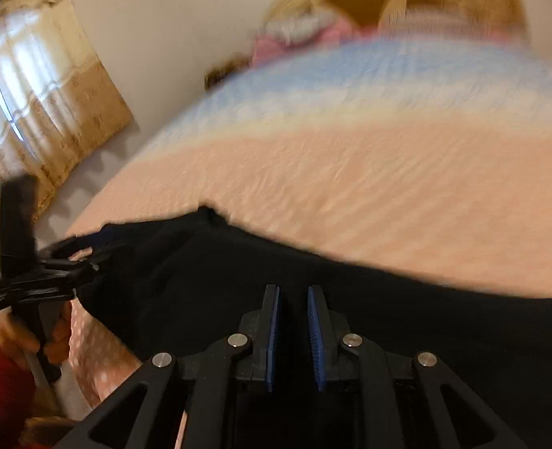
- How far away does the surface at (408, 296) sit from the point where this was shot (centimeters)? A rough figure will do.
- 12 cm
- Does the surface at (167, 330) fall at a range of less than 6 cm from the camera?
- Nope
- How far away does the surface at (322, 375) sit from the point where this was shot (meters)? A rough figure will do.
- 0.06 m
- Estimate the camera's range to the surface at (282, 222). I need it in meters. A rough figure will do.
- 0.23 m
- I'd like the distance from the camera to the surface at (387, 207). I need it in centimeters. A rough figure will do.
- 19 cm
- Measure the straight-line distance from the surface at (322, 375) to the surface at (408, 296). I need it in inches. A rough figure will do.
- 3 in
